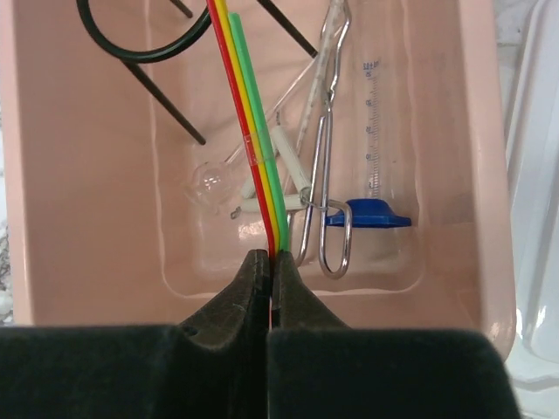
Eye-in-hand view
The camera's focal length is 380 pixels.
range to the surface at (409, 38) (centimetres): 23
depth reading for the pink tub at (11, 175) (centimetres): 18
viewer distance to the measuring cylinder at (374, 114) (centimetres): 27
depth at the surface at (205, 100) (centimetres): 31
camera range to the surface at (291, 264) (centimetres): 13
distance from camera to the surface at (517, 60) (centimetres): 25
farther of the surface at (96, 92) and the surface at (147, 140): surface at (147, 140)
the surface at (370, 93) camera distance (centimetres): 27
